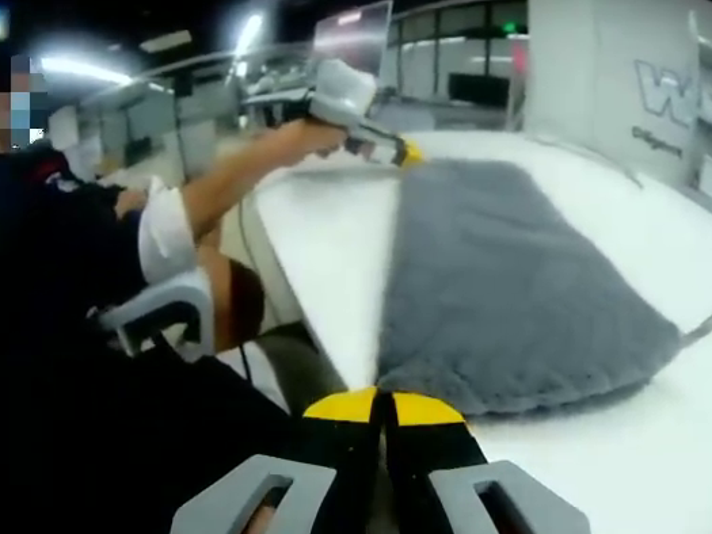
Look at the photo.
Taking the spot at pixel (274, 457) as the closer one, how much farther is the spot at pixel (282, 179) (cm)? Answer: 34.4 cm
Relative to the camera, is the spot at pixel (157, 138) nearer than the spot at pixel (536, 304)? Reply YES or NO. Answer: NO
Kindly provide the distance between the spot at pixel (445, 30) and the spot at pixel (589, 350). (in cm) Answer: 465.5 cm
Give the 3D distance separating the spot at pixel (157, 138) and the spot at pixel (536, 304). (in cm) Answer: 467.7 cm
